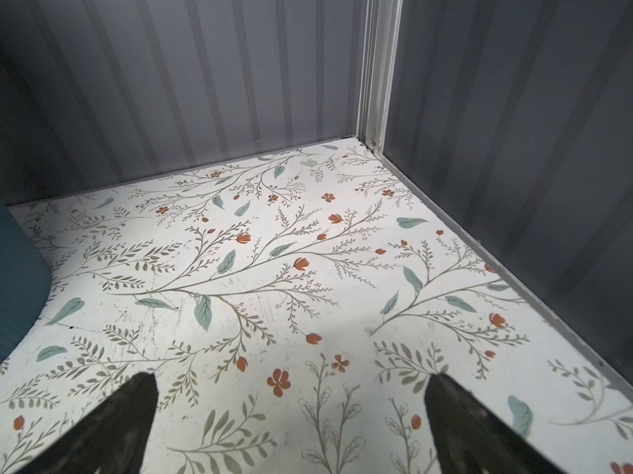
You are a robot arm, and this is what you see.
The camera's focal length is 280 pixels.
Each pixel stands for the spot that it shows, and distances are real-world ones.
Input: What's the spatial distance between the spot at pixel (407, 307) and the spot at pixel (350, 344)?
Output: Best guess: 5.9 cm.
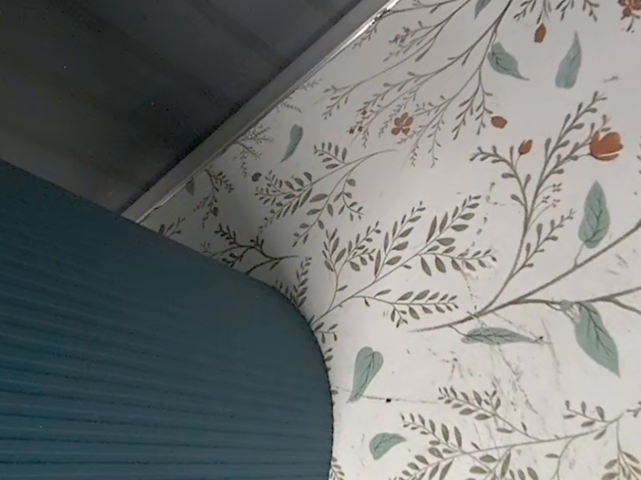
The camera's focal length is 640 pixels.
Input: What's the spatial distance between the spot at pixel (493, 262) and the spot at pixel (474, 232)?
Output: Best guess: 2.0 cm.
